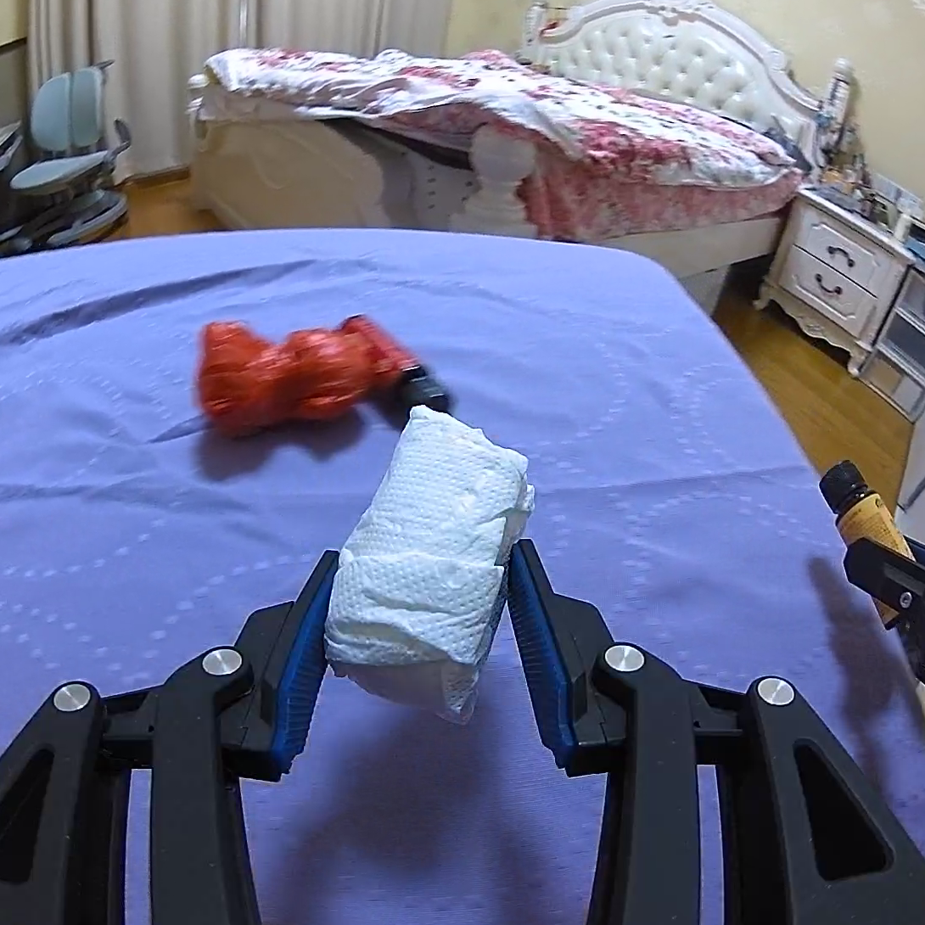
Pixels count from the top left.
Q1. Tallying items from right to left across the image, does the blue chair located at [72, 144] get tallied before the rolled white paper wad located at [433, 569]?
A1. no

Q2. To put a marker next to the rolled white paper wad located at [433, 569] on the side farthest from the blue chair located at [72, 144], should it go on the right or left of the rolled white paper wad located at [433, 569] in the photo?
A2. right

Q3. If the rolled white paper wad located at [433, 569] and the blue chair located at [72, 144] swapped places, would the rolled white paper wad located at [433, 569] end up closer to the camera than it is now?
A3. no

